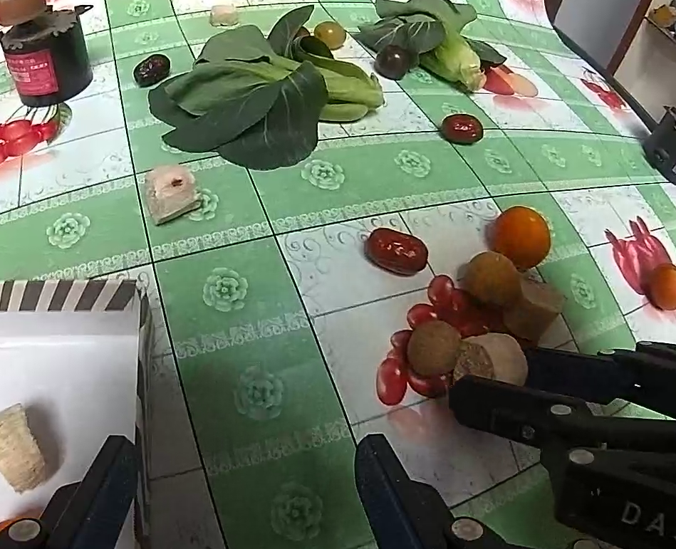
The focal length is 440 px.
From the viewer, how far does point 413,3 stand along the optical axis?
33.8cm

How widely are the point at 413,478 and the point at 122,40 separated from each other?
1.213 feet

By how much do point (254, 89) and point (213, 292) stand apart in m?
0.122

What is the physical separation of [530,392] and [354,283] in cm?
9.6

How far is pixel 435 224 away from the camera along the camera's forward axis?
233mm

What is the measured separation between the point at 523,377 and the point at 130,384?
15.8 cm

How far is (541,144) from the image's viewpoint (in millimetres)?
310

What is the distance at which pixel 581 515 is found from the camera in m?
0.079

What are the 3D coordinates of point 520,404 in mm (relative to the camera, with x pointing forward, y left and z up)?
(130, -61, -39)

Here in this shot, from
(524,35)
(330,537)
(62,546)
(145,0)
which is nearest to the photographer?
(62,546)

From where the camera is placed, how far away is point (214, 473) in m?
0.145

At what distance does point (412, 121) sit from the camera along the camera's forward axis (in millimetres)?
283

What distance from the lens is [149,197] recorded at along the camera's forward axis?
0.622 feet

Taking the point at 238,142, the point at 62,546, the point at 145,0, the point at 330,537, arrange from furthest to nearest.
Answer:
the point at 145,0 > the point at 238,142 > the point at 330,537 > the point at 62,546

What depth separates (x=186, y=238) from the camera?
7.77 inches

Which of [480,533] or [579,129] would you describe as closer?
[480,533]

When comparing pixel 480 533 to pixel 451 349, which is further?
pixel 451 349

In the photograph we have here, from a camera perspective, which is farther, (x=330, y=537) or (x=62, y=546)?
(x=330, y=537)

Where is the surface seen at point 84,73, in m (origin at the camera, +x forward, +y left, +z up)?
(0.247, 0.167, 0.148)

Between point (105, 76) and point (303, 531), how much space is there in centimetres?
31.3

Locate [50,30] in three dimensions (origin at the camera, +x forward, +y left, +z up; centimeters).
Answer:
(20.6, 17.0, 16.6)

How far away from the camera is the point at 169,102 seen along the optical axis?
0.247 m

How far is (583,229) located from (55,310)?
12.06 inches
